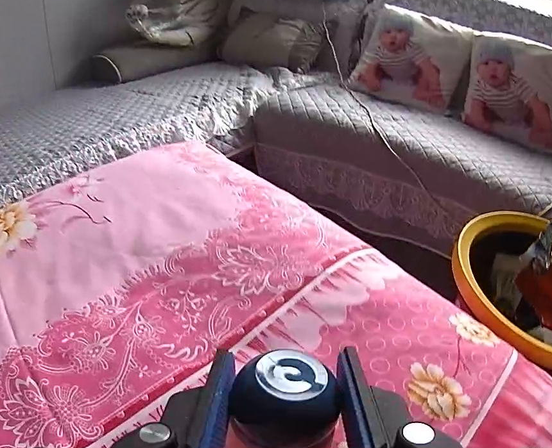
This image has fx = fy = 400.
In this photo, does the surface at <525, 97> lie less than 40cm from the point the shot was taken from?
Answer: Nope.
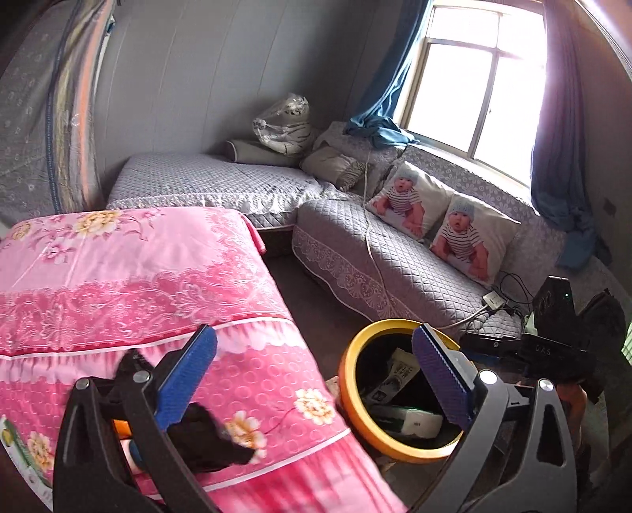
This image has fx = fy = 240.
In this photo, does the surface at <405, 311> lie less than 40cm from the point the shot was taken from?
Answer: Nope.
